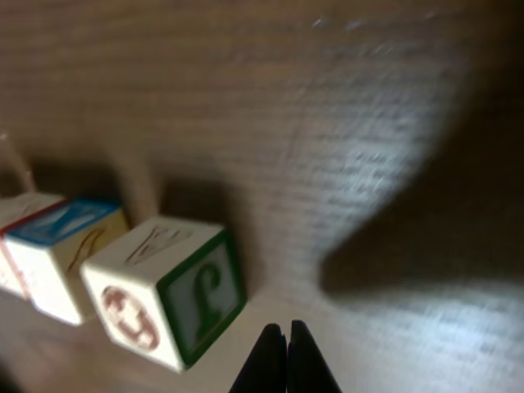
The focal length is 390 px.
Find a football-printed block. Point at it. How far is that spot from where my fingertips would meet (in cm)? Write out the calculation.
Where the fingertips would meet: pixel (278, 354), depth ~ 9.5 cm
Football-printed block: pixel (161, 278), depth ~ 9.2 cm
Ahead = object depth - fingertip depth = 9.2 - 9.5 = -0.3 cm
Right of the fingertips ~ -2.8 cm
Down from the fingertips ~ -1.9 cm
Straight-line distance = sqrt(ahead**2 + right**2 + down**2) = sqrt((-0.3)**2 + (-2.8)**2 + (-1.9)**2) = 3.4 cm
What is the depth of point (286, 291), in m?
0.111
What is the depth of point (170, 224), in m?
0.117
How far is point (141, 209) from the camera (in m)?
0.131
